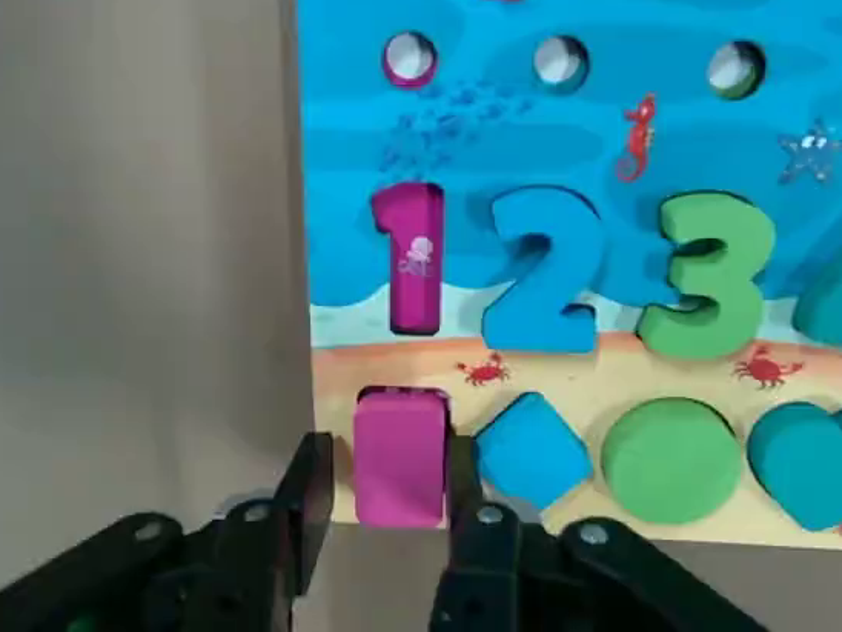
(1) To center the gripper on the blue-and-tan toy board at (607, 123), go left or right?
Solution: right
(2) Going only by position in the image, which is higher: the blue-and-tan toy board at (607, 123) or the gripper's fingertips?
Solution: the blue-and-tan toy board at (607, 123)
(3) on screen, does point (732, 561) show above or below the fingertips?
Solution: below
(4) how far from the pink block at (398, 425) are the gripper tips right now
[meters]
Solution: 0.021 meters
